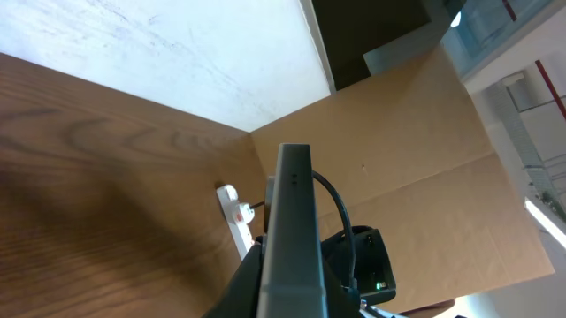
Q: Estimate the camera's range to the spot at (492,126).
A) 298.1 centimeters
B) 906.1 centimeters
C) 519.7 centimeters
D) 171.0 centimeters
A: A
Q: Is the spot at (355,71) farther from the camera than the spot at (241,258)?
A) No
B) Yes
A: B
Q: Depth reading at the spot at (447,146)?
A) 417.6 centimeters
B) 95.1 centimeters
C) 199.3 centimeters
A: B
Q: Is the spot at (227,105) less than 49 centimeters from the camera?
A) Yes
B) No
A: B
